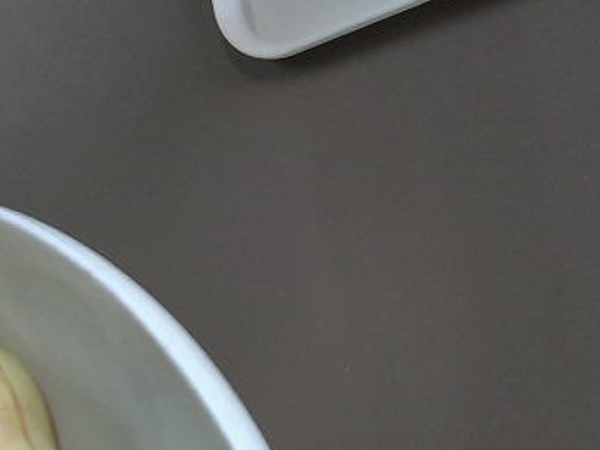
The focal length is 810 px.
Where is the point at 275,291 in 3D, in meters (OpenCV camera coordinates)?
(-0.012, 0.033, 0.395)

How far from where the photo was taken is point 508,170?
1.138 feet

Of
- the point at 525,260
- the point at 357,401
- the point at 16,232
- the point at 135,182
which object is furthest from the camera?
the point at 135,182

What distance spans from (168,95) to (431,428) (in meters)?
0.21

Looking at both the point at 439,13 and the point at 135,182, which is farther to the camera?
the point at 135,182

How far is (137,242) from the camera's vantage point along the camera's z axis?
0.43 metres

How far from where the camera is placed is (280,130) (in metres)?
0.40

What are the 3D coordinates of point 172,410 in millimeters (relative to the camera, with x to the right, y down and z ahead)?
(-26, 38, 164)

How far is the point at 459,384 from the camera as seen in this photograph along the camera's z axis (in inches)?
13.93

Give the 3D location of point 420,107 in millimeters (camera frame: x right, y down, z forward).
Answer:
(54, -53, 365)

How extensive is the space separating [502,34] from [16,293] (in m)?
0.24

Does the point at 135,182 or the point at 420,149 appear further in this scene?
the point at 135,182

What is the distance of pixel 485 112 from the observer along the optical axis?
352mm

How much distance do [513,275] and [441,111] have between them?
0.08 metres

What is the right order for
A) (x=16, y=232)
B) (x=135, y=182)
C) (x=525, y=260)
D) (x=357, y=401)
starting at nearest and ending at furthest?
(x=16, y=232) < (x=525, y=260) < (x=357, y=401) < (x=135, y=182)

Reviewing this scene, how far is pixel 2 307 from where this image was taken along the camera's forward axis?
7.39 inches

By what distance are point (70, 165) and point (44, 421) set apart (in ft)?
0.97

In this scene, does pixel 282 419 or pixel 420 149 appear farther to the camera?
pixel 282 419

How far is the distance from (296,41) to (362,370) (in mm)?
159

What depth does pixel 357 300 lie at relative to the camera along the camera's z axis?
14.81 inches

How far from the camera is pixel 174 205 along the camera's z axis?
424mm

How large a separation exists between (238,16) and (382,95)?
8.7cm

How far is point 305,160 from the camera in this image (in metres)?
0.39
